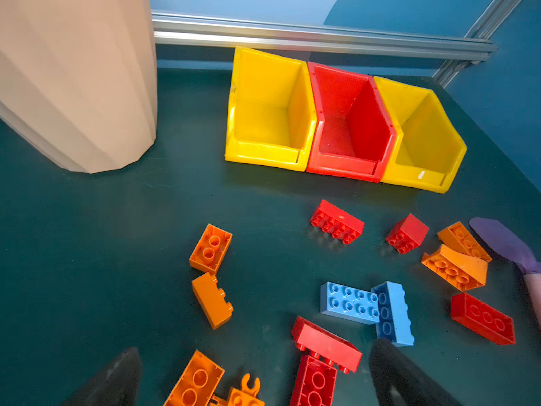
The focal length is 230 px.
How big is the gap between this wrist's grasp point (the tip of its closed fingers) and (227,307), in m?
0.137

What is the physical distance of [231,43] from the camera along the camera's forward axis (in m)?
0.401

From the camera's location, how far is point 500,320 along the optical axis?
0.313m

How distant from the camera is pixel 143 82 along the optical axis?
0.793 feet

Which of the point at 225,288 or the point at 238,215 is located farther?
the point at 238,215

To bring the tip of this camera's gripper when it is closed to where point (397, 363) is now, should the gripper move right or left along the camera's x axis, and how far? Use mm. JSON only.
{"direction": "right", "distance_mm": 53}

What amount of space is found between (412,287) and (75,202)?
453 mm

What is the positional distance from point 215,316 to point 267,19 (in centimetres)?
46.9

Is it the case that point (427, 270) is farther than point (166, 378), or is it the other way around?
point (427, 270)

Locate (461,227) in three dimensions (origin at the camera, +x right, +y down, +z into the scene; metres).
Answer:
(0.291, 0.037, 0.376)

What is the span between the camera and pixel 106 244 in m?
0.243

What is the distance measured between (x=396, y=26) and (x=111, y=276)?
68.8 cm

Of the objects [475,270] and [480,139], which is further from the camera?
[480,139]

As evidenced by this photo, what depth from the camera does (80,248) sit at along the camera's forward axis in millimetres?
233

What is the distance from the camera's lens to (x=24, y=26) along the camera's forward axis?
0.148 metres

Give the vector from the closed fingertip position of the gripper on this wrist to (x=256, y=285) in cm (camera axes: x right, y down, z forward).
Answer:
(-0.8, 3.4, 17.7)

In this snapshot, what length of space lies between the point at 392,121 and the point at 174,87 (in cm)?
36.7

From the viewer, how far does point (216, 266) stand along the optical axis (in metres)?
0.242

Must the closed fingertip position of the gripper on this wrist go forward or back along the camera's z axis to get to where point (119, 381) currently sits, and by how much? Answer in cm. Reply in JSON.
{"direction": "back", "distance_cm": 2.0}

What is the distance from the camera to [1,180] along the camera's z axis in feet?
0.812

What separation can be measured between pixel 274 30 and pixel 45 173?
1.314 feet

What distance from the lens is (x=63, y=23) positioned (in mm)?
160

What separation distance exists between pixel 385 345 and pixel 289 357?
183 mm

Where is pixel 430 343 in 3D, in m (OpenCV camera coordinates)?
(0.198, 0.164, 0.288)

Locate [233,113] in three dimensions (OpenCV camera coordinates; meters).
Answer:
(-0.051, -0.107, 0.303)

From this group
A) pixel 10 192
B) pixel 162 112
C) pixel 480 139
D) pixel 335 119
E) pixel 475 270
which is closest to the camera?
pixel 10 192

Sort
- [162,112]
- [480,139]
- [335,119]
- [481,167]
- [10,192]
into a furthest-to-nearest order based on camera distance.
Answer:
[480,139]
[481,167]
[335,119]
[162,112]
[10,192]
